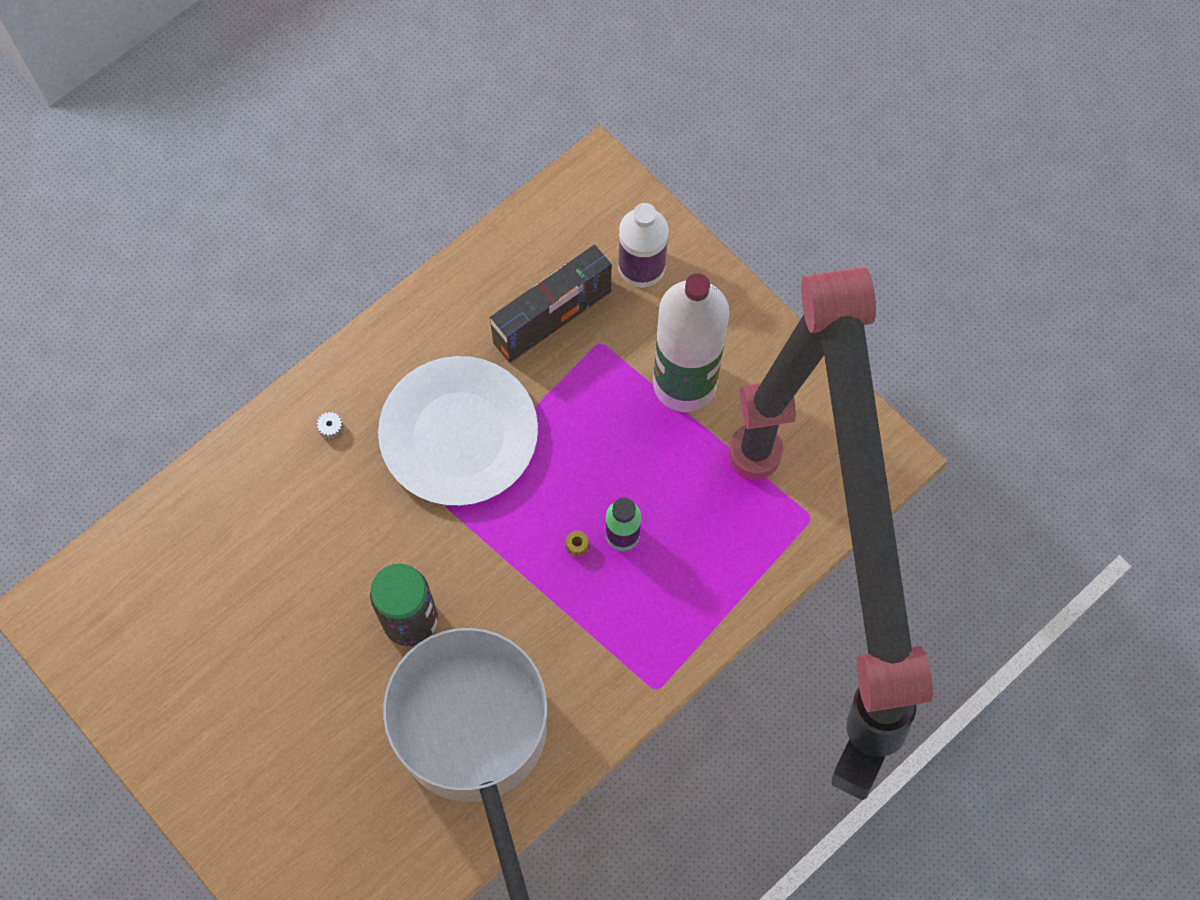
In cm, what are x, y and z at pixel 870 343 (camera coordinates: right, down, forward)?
(47.9, -18.9, 303.4)

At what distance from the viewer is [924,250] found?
309.7 cm

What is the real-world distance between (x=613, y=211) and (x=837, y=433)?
35.84 inches

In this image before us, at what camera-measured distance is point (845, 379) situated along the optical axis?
5.287ft

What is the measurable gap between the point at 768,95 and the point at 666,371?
3.742 ft

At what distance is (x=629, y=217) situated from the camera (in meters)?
2.30

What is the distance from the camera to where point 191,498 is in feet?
7.55

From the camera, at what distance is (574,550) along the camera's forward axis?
2.25m

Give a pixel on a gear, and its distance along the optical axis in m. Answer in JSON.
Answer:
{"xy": [330, 426], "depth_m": 2.312}

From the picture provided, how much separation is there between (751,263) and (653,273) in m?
0.74

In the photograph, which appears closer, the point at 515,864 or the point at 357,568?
the point at 515,864

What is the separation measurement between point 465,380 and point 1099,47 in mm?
1590

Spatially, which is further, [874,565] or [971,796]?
[971,796]

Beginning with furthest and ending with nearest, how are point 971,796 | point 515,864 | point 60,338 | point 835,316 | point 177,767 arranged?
point 60,338 > point 971,796 > point 177,767 > point 515,864 > point 835,316

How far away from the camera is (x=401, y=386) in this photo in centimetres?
233.4

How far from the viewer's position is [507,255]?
2426 millimetres

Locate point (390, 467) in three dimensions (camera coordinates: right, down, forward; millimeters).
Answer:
(-280, 23, 2292)

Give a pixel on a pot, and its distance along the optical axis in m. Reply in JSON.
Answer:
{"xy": [470, 725], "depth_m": 2.192}

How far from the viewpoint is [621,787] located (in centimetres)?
276.6
